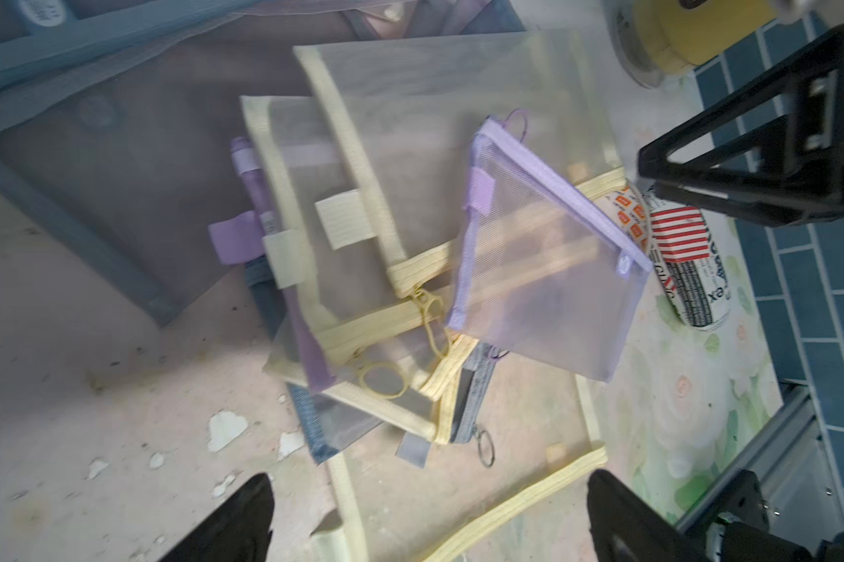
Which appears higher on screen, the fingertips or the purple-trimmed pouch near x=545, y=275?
the purple-trimmed pouch near x=545, y=275

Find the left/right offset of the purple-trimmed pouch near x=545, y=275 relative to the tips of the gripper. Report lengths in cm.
right 7.4cm

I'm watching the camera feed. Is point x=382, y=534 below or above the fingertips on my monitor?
below

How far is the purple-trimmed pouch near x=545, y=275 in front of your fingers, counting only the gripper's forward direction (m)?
0.131m

